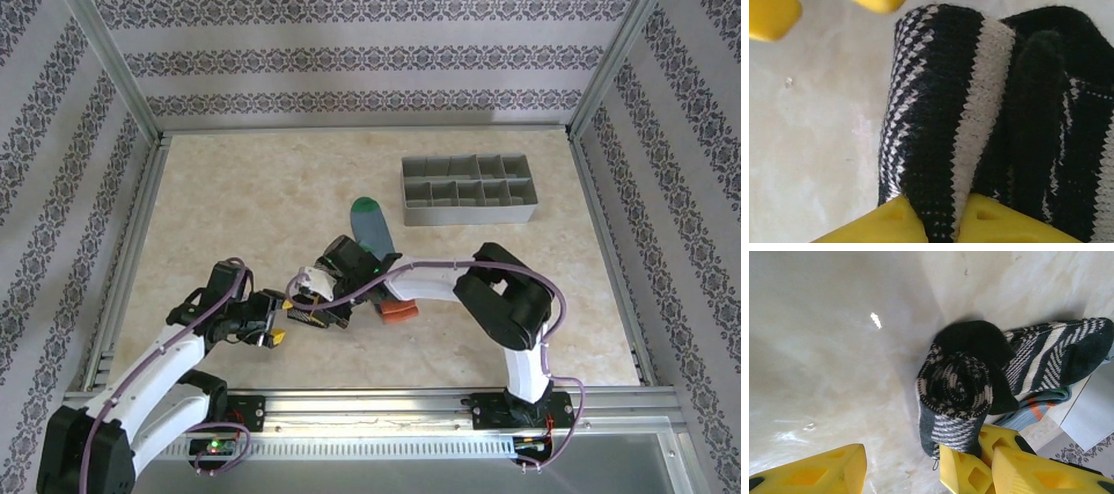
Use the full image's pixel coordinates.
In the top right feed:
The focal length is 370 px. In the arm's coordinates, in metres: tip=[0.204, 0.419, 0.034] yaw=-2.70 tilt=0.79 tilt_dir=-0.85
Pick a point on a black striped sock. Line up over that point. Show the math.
Black striped sock: pixel (939, 103)
Where the gripper would land: (952, 213)
Error right in the image ≈ 0.007 m (measured in the arm's xy plane; from this camera angle, the point appears left of the landing spot)
Error up in the image ≈ 0.025 m
Image right, in the arm's axes = (cos(yaw), sin(yaw)) = (cos(-2.70), sin(-2.70)) = (-0.904, -0.427)
Image up, in the arm's axes = (-sin(yaw), cos(yaw)) = (0.427, -0.904)
Move = error right * image right + error up * image up = 0.007 * (-0.904, -0.427) + 0.025 * (0.427, -0.904) = (0.004, -0.026) m
Target = tip + move = (0.204, 0.419) + (0.004, -0.026) = (0.208, 0.393) m
Length of the move = sqrt(0.004^2 + (-0.026)^2) = 0.026 m
Already lined up (within 0.02 m)? 0.026 >= 0.02, so no
